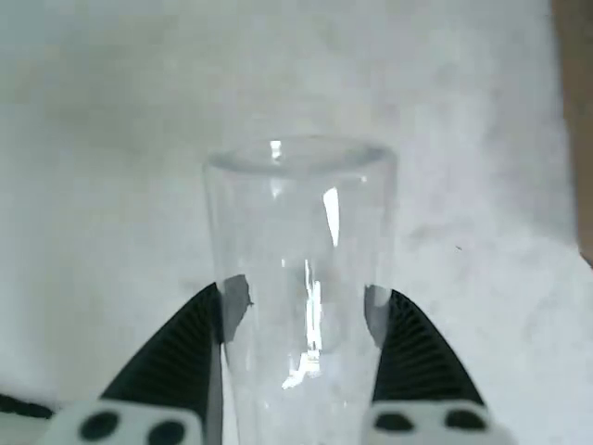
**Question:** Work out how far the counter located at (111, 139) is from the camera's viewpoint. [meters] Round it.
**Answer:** 0.17 meters

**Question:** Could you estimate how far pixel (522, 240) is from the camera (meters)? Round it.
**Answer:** 0.18 meters

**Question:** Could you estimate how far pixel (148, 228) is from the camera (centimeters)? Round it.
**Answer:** 18 centimeters

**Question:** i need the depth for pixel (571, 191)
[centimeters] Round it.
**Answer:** 17 centimeters

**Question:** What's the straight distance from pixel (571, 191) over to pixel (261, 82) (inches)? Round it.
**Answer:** 5 inches

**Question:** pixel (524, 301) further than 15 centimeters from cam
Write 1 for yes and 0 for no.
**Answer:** 1

